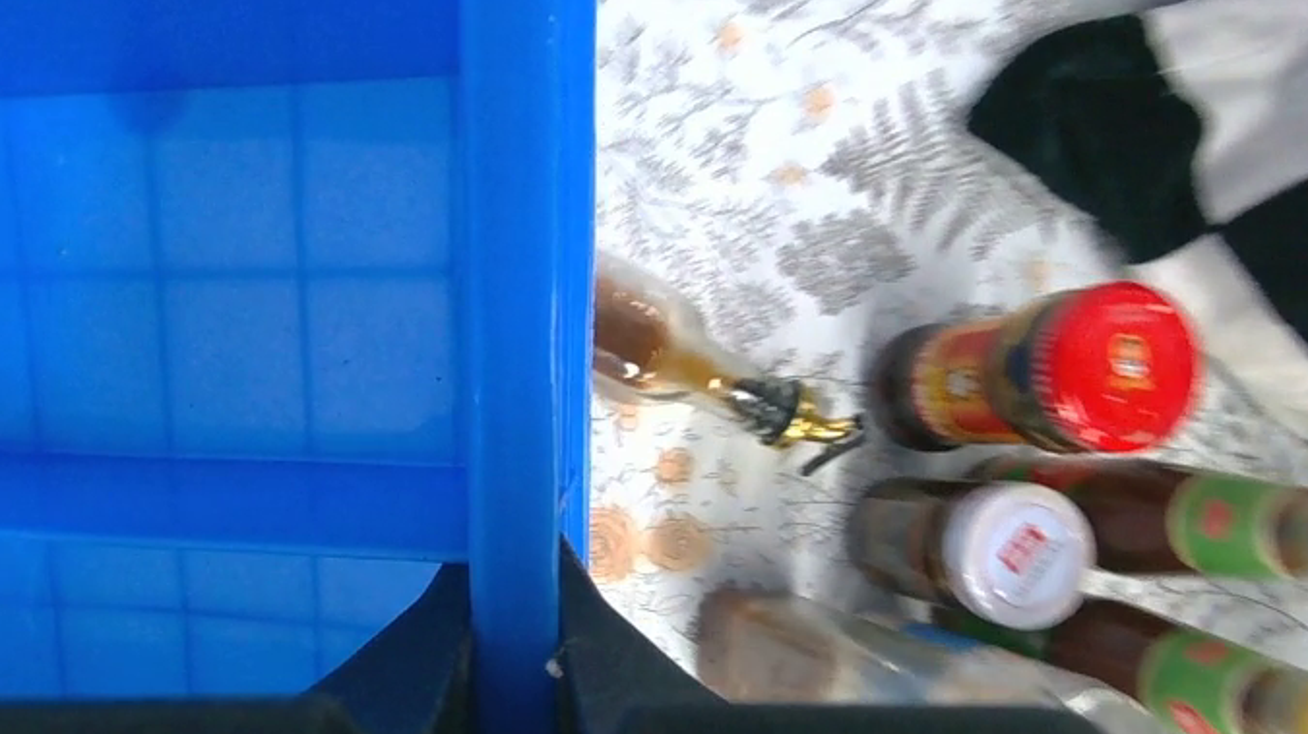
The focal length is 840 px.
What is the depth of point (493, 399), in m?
0.093
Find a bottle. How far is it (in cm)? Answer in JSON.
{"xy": [661, 361], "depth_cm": 42.1}
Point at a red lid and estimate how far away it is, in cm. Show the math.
Position in the image: (1117, 363)
Edges: (1117, 283), (1117, 452)
Span in the image = 452 - 283 = 169 px
Real span: about 6.4 cm
Distance from the camera = focal length * real span / span in the image = 840 * 6.4 / 169 = 31.8 cm
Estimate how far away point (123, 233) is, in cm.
19.3
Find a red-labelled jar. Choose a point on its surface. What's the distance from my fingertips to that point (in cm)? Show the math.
Where the fingertips would meet: at (518, 544), depth: about 14.9 cm
Red-labelled jar: at (1066, 376), depth: about 31.0 cm
Forward = object depth - fingertip depth = 31.0 - 14.9 = 16.1 cm
Right of the fingertips: about 20.3 cm
Down from the fingertips: about -4.2 cm
Distance = sqrt(forward^2 + right^2 + down^2) = sqrt(16.1^2 + 20.3^2 + (-4.2)^2) = 26.2 cm
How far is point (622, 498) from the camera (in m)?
0.422
